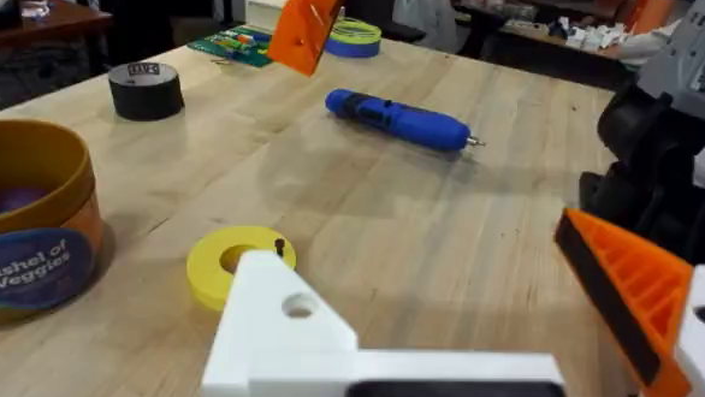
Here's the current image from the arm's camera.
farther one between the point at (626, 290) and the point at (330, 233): the point at (330, 233)
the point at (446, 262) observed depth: 41.7cm
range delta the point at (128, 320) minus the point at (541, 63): -164.5cm
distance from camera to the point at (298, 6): 32.7cm
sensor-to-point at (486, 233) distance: 45.9cm
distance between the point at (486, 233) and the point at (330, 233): 16.5cm
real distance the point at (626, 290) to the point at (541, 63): 206.7cm
